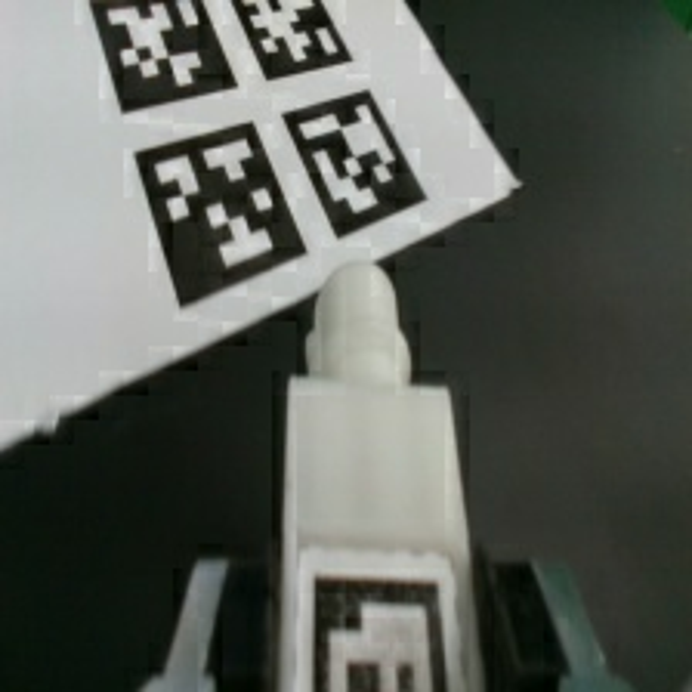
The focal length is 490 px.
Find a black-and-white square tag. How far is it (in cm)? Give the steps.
Pixel: (220, 214)
Edges: (159, 229), (279, 189)
Span in the image = sqrt((279 - 159)**2 + (229 - 189)**2) = 126 px
Physical span ~ 4.5 cm
Distance = focal length * physical span / span in the image = 490 * 4.5 / 126 = 17.5 cm
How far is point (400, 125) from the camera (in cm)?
22.7
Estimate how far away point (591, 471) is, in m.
0.172
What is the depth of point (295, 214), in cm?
18.6
